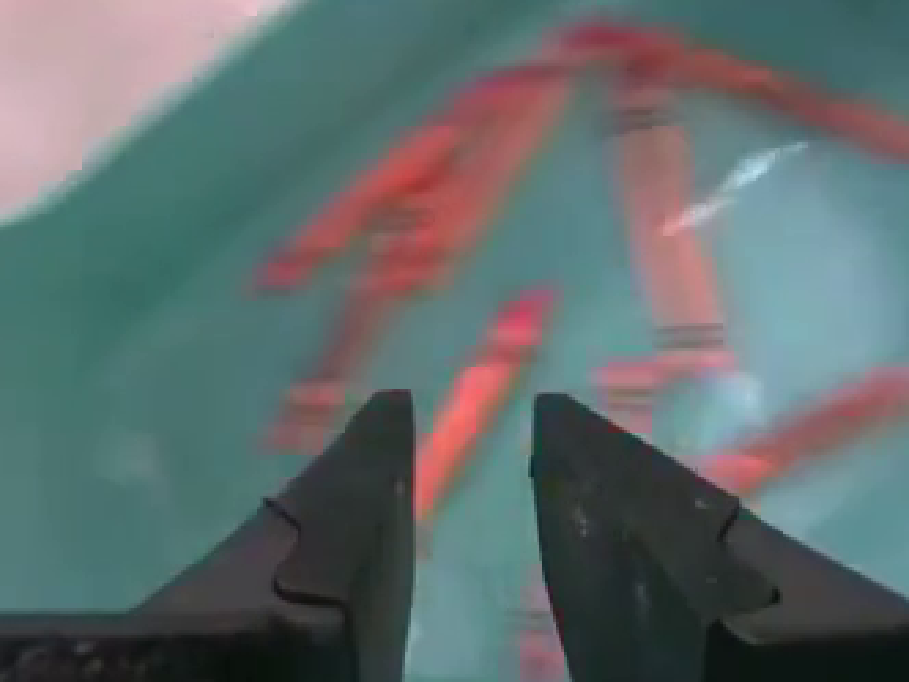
Distance from the end of the fingers to the orange-red crayon at (x=483, y=387), please.
a. 6 cm b. 13 cm
b. 13 cm
